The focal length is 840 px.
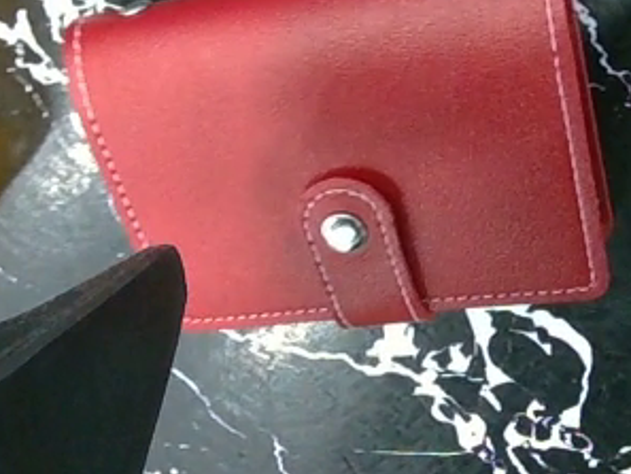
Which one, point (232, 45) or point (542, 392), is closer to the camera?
point (232, 45)

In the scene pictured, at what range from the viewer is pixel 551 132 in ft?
0.51

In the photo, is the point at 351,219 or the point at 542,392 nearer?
the point at 351,219

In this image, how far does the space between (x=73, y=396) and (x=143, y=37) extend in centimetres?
8.7

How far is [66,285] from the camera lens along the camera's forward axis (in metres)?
0.24

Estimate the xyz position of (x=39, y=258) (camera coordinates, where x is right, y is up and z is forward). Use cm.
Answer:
(-7.3, -0.5, 23.5)

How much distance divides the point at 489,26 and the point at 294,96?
0.137 ft

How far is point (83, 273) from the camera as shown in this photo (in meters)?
0.23

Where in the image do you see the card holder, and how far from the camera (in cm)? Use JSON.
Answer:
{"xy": [345, 154], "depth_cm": 17.0}

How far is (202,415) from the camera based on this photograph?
24.9 cm

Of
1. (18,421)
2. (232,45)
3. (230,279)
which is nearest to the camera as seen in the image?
(18,421)

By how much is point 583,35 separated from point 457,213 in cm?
4.5

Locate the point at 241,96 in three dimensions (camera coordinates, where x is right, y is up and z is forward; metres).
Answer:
(-0.015, 0.029, 0.170)

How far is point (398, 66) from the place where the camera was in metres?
0.16

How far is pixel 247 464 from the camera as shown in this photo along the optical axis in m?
0.26

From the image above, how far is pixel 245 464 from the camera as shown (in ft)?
0.84

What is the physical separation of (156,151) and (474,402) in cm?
10.5

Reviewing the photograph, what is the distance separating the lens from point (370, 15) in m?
0.15
